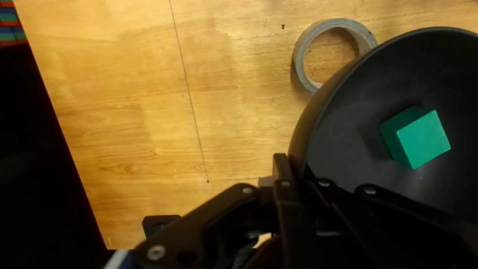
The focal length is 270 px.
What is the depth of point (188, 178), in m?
0.449
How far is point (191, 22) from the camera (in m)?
0.357
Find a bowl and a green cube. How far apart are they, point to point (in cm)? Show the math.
Bowl: at (380, 93), depth: about 18.7 cm
Green cube: at (421, 138), depth: about 17.7 cm
Gap across the image: about 3.7 cm
Depth gap = 18.7 - 17.7 = 1.0 cm
Straight-line distance = sqrt(gap across the image^2 + depth gap^2) = sqrt(3.7^2 + 1.0^2) = 3.8 cm
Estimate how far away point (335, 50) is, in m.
0.354
